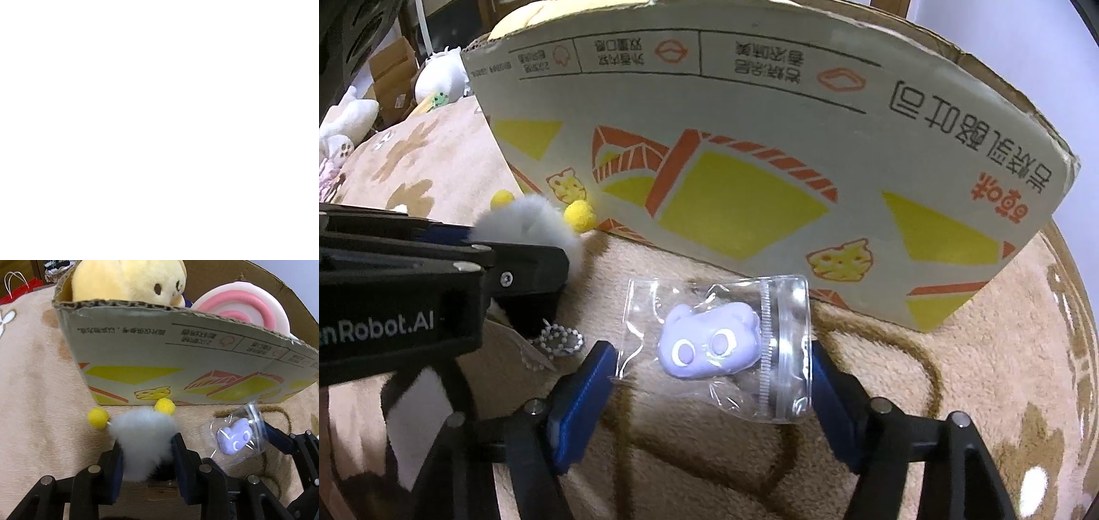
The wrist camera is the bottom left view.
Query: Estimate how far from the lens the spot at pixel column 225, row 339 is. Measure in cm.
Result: Around 6.8 cm
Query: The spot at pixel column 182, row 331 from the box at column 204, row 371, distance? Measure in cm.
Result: Around 4.1 cm
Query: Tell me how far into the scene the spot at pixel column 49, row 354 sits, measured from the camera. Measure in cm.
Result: Around 15.4 cm
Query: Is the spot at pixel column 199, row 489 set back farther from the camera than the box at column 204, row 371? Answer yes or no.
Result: No
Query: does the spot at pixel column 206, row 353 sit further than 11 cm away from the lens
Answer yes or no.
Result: No
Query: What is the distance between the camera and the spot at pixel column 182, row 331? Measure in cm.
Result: Around 6.3 cm
